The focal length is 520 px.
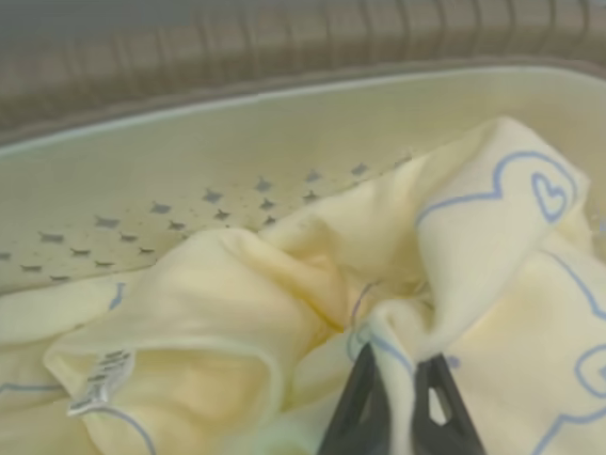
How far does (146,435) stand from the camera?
149 millimetres

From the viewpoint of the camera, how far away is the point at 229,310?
0.15 meters

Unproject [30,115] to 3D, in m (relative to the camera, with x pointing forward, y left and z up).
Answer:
(0.102, 0.047, 0.019)

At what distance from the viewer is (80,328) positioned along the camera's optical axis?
157 mm

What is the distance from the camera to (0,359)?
15.8cm

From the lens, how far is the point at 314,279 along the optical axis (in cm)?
15.3

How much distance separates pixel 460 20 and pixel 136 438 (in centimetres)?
13.3

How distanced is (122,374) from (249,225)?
0.06m

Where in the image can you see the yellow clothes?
[564,339]

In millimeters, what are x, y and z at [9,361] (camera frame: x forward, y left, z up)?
(159, 83, -39)

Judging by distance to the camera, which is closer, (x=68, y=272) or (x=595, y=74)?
(x=595, y=74)

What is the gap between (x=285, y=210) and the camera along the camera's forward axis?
5.92 inches

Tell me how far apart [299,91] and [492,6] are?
0.128 ft

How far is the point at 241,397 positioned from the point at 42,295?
0.06 meters

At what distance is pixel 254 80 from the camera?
0.10m

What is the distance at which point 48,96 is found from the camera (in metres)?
0.10

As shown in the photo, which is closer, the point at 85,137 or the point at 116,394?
the point at 85,137
